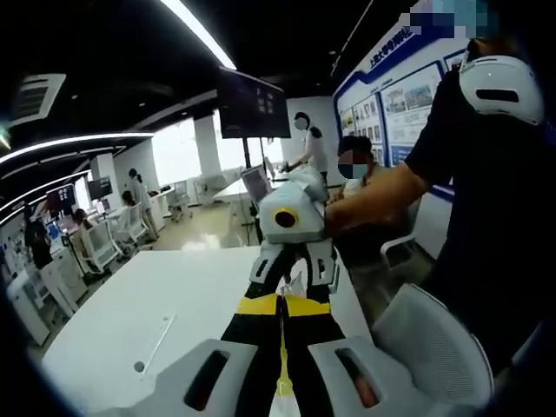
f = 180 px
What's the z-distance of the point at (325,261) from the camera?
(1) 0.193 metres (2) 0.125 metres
1
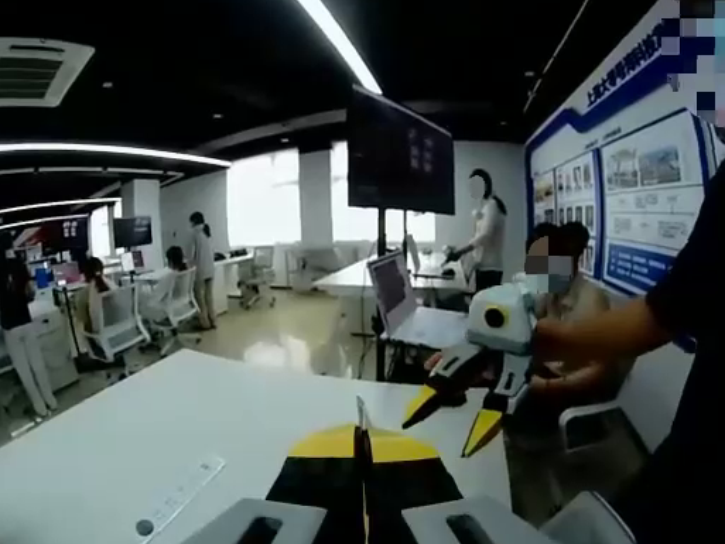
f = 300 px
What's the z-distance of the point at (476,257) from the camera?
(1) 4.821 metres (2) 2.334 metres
2
